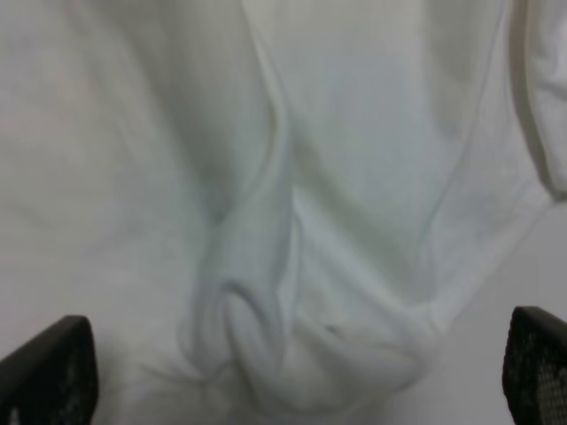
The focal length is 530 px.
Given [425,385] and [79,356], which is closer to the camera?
[79,356]

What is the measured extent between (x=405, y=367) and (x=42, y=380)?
12.1 cm

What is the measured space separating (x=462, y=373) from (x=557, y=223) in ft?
0.205

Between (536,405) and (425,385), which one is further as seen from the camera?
(425,385)

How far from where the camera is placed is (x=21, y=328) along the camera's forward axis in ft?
0.471

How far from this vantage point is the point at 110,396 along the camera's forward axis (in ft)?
0.484

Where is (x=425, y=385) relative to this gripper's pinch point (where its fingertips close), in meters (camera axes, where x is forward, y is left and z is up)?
(0.066, -0.045, -0.028)

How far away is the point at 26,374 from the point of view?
0.092m

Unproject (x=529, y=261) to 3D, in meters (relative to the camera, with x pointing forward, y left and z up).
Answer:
(0.189, -0.087, -0.016)

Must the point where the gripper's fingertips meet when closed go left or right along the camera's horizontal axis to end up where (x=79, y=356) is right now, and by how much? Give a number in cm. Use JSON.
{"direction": "left", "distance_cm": 4.6}

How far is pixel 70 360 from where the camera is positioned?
0.106 metres

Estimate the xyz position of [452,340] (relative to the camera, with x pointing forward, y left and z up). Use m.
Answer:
(0.185, -0.059, -0.043)

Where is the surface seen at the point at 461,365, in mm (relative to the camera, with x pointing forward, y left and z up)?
(188, -63, -52)

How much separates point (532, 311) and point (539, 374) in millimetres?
13

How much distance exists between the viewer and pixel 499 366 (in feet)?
0.635

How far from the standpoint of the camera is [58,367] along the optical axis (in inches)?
4.01

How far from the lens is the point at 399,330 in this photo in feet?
0.581

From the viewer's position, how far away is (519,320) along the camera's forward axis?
113 mm

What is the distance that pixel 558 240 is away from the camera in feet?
0.627

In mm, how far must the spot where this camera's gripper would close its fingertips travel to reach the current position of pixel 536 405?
48
